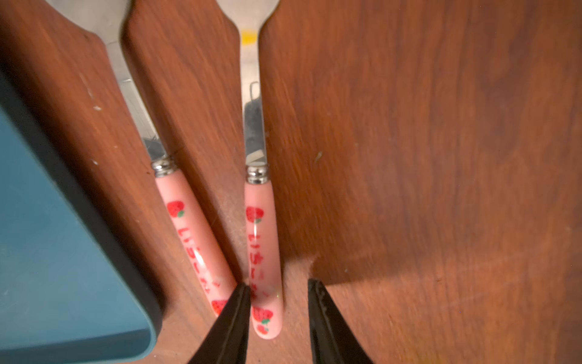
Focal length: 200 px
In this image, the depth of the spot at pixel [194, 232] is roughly 81 mm.
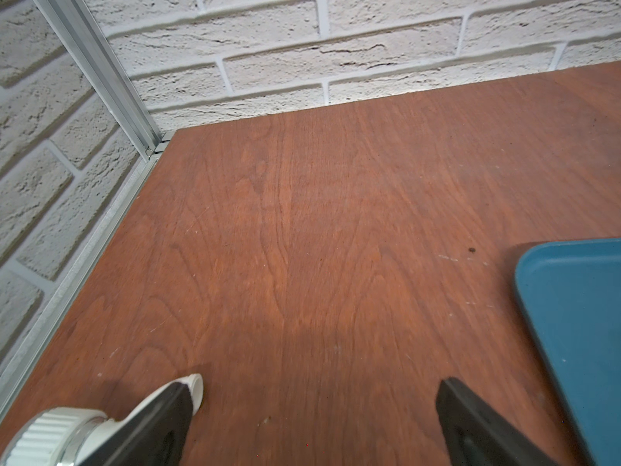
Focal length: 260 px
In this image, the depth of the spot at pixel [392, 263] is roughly 196 mm.
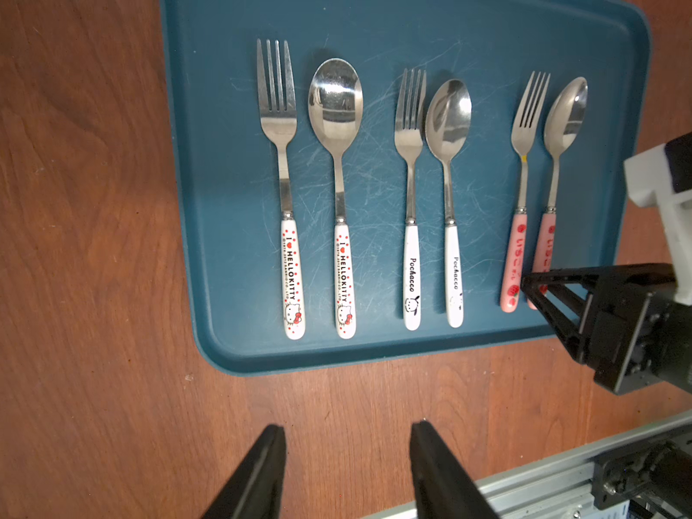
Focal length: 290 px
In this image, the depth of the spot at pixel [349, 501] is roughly 270 mm.
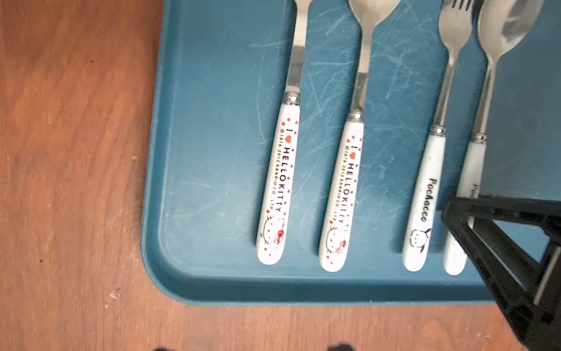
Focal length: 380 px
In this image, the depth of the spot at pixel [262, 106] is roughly 191 mm.
